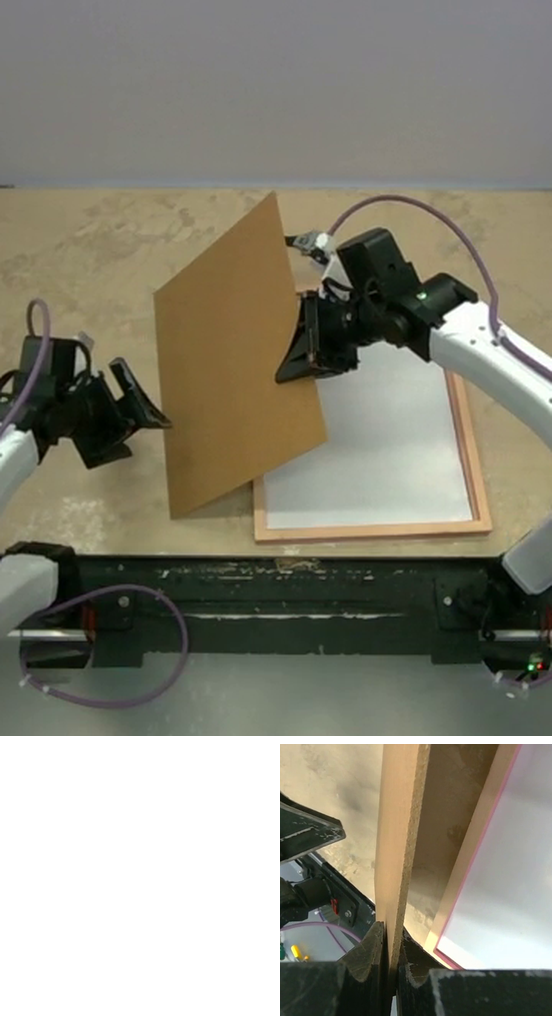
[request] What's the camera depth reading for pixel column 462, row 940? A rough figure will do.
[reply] Roughly 33 cm from the viewpoint.
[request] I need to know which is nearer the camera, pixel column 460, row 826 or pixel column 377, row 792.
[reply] It's pixel column 460, row 826.
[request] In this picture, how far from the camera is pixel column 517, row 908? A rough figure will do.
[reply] It's 27 cm away.
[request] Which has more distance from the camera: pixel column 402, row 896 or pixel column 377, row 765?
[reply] My answer is pixel column 377, row 765.
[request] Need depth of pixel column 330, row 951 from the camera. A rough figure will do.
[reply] Maybe 63 cm.
